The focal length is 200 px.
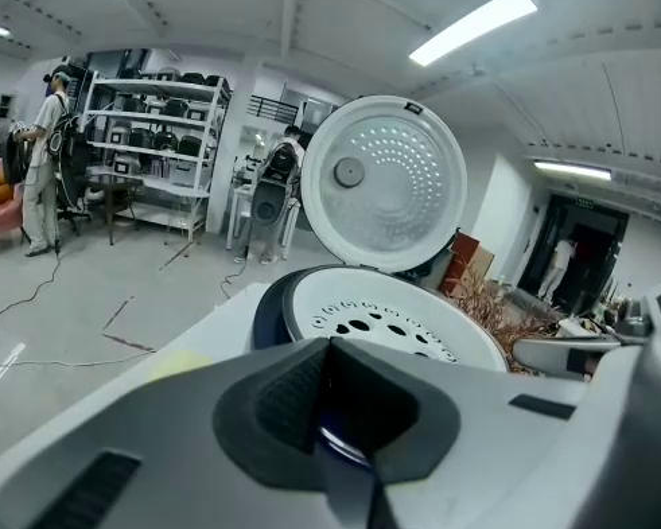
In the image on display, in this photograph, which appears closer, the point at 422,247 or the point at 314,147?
the point at 314,147

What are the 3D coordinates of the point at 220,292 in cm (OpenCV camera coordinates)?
(-95.5, 26.2, 164.0)

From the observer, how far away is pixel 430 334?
22.2 cm

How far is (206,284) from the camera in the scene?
1.657 meters

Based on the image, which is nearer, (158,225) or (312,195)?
(312,195)

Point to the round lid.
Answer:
(383, 179)

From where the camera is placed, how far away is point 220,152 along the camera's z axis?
2272mm

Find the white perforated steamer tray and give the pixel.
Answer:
(403, 322)

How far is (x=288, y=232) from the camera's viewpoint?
2.472 m

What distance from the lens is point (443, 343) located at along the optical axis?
0.208 metres

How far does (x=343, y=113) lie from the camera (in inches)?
9.02

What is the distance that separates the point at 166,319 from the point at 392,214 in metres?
1.598

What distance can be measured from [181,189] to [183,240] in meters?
0.620

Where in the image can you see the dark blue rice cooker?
[273, 308]

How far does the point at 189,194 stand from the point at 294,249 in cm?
147.1

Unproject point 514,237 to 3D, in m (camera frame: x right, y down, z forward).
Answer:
(3.627, -0.434, 3.191)

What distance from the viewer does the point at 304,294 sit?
185mm

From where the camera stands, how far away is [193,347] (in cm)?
29.9

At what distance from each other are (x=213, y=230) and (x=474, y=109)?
419.3 cm

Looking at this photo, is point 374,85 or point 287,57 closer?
point 287,57
